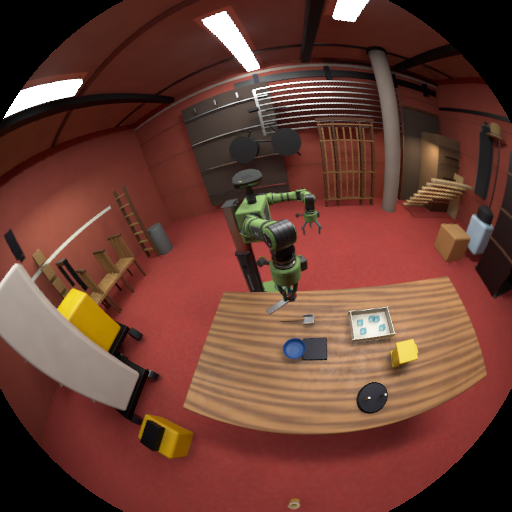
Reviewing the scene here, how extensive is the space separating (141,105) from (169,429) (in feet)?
17.50

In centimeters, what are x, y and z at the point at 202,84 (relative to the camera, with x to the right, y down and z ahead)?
(-121.6, -389.7, 242.4)

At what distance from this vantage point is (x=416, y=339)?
1.784 feet

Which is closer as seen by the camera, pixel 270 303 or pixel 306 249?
pixel 270 303

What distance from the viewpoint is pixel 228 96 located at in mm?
2523

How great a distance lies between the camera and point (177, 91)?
2400 millimetres

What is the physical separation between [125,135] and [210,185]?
3017mm

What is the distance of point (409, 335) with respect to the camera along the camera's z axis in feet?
1.90

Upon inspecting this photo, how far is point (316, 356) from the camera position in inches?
26.69

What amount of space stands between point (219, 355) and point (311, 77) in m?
4.57

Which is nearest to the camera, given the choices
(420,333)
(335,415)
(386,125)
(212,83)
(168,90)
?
(335,415)

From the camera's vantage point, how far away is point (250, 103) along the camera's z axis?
2598mm

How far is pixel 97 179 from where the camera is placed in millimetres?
2468

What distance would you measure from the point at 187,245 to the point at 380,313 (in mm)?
3561

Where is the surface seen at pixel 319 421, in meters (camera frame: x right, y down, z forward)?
(0.258, 0.672, 0.441)

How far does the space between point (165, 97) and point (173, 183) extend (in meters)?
2.45

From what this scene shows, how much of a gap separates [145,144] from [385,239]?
6.11 metres

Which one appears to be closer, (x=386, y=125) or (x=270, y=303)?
(x=270, y=303)

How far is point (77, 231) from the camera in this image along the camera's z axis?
2.14 m

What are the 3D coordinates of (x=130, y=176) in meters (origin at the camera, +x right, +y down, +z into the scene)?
(-3.321, -2.103, 3.413)

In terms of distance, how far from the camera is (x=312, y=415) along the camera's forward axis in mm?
472

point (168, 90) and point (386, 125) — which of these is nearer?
point (386, 125)

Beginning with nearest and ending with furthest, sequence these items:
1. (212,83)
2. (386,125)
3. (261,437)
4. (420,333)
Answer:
(420,333) → (261,437) → (386,125) → (212,83)
